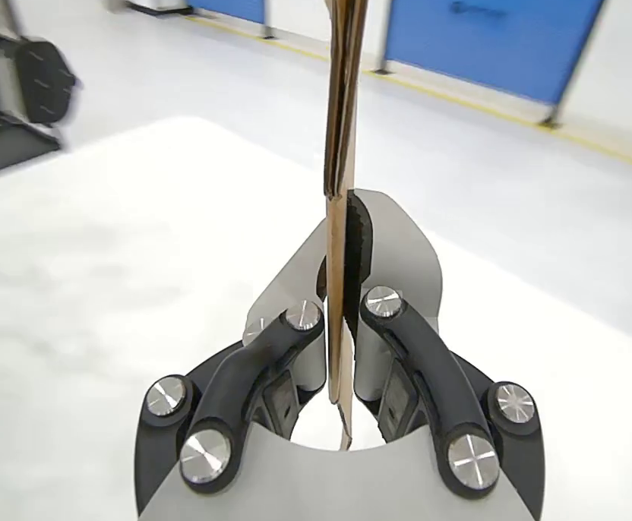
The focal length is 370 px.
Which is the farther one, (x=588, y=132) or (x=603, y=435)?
(x=588, y=132)

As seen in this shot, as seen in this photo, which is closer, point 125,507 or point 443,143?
point 125,507

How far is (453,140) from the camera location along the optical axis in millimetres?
2119

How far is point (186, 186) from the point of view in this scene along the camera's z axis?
0.55 m

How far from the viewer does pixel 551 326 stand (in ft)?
1.25

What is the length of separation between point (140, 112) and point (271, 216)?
2174 mm

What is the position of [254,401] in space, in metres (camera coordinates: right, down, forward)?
(-0.012, 0.026, 0.074)

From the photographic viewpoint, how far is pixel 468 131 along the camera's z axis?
2.23m

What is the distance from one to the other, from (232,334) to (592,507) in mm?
332

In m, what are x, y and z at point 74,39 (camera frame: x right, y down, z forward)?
(-2.169, -1.947, 3.147)

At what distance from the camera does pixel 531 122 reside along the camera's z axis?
92.57 inches

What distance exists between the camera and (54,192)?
0.53 metres

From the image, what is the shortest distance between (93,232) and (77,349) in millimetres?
168

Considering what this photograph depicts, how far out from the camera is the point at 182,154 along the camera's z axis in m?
0.61

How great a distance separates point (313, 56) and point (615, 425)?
350.6cm

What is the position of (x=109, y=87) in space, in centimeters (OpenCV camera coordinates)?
(-142.8, -116.1, 246.1)

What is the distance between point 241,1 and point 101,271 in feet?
12.89

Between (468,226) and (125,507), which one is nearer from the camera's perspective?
(125,507)

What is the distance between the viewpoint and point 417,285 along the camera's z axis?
0.10 m

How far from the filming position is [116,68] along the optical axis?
2.74 meters

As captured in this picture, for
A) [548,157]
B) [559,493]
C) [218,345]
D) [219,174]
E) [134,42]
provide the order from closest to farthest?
[559,493], [218,345], [219,174], [548,157], [134,42]

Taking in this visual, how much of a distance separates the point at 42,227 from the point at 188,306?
0.23m

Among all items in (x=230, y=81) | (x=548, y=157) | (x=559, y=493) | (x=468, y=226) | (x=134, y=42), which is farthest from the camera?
(x=134, y=42)
